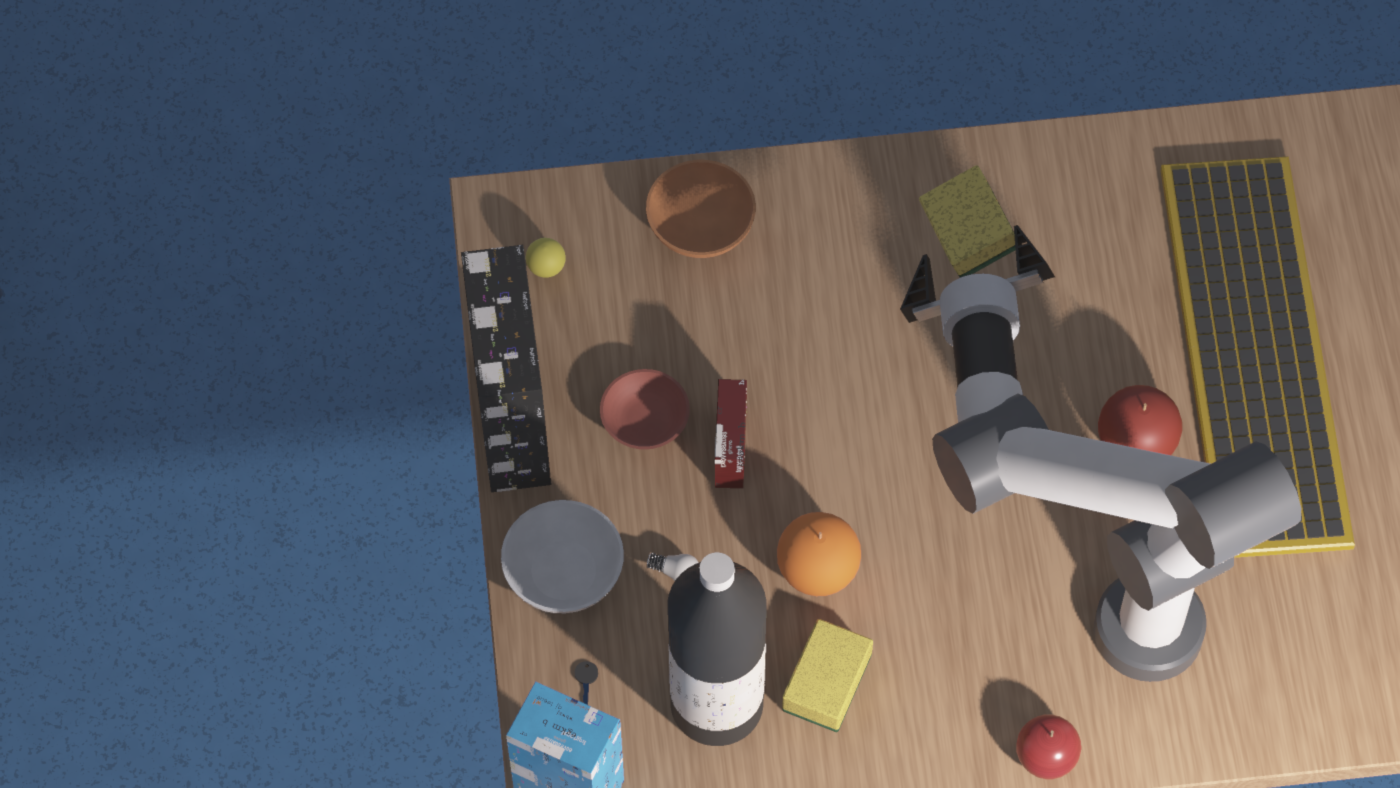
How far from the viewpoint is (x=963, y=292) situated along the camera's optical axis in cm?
329.3

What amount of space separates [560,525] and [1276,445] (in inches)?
27.54

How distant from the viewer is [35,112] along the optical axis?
4.704 meters

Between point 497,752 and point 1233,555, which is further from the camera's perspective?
point 497,752

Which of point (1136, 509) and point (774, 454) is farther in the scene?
point (774, 454)

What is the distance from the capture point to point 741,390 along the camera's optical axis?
345.2 cm

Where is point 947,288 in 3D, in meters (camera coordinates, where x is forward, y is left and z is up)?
(3.312, -0.229, 0.098)

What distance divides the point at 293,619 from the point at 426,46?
83.7 centimetres

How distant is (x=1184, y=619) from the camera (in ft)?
10.961

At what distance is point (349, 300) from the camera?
15.011 ft

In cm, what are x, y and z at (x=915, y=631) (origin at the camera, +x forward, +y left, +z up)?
(340.7, -20.5, -22.6)

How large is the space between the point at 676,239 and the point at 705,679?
1.847 feet

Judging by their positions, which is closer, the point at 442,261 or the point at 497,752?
the point at 497,752

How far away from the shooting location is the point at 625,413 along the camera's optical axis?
3509mm

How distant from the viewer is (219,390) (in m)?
4.518

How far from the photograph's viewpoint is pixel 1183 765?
3345 millimetres

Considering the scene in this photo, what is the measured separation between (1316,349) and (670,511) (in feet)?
2.161
